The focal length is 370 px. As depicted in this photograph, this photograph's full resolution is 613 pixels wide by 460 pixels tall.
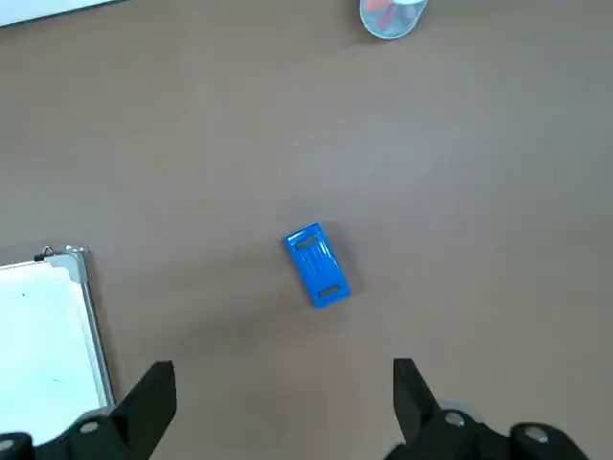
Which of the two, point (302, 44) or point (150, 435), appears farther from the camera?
point (302, 44)

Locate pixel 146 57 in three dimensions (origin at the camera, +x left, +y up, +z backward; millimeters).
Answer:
(227, 244, -516)

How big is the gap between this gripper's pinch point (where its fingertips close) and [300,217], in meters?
0.37

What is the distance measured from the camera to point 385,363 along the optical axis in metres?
0.53

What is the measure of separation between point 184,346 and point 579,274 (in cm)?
56.8

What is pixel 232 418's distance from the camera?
0.55 metres

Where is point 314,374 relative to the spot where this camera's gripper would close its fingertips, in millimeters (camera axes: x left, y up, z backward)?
(-19, -152, -380)

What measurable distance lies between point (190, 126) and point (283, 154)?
138 millimetres

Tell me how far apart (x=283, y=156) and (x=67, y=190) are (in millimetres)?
319

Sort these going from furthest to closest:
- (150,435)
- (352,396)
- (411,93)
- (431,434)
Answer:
1. (352,396)
2. (411,93)
3. (150,435)
4. (431,434)

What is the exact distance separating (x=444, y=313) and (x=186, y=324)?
0.37 m

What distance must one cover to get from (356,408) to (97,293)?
417mm

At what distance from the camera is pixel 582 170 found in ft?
1.63

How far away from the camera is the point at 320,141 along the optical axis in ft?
1.68

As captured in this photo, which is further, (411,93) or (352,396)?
(352,396)

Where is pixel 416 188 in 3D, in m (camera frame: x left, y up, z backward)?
(-0.149, 0.060, -0.510)

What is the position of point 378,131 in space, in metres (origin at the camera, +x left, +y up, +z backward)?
(-0.097, 0.137, -0.507)

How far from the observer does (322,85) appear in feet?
1.66

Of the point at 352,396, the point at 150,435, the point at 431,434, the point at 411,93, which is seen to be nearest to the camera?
the point at 431,434

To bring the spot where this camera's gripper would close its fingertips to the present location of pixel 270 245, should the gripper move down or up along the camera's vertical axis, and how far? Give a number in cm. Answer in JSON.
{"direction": "up", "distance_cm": 3.5}

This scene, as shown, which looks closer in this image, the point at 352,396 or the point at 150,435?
the point at 150,435

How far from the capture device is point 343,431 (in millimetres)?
539

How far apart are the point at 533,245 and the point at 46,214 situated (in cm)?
69.8

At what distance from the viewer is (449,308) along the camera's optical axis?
519 millimetres

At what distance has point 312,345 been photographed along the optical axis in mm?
533

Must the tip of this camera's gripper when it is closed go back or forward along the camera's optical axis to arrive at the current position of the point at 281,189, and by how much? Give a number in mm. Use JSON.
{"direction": "forward", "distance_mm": 364}

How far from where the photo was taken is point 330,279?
1.615 ft
